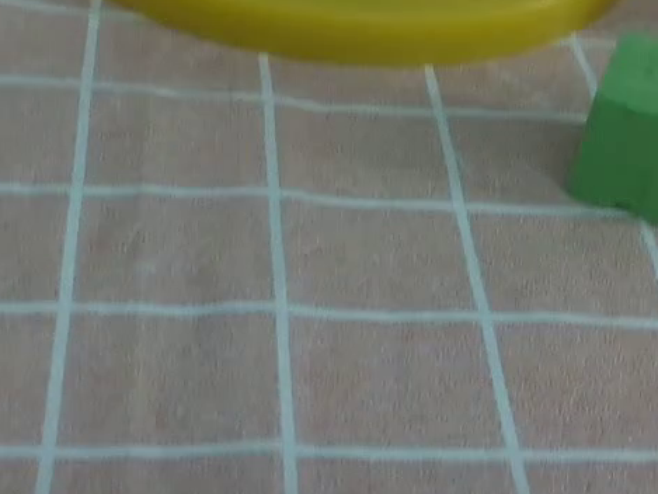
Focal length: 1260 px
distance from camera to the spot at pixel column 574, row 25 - 39.4 cm.
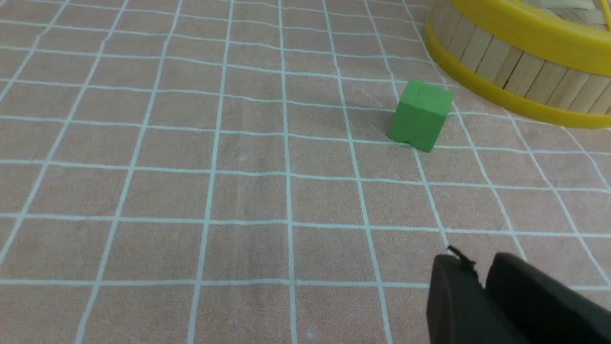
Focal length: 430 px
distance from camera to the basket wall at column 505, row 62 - 36.3 cm.
